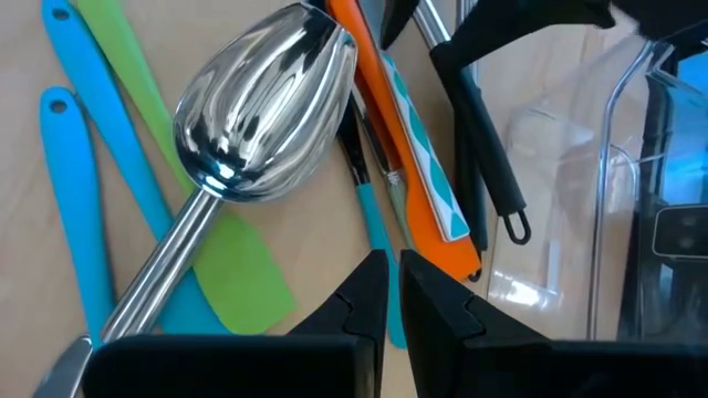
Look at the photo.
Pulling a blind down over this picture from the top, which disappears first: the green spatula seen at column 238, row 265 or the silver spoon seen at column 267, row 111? The silver spoon.
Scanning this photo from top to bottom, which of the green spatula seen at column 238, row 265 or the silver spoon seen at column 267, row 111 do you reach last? The green spatula.
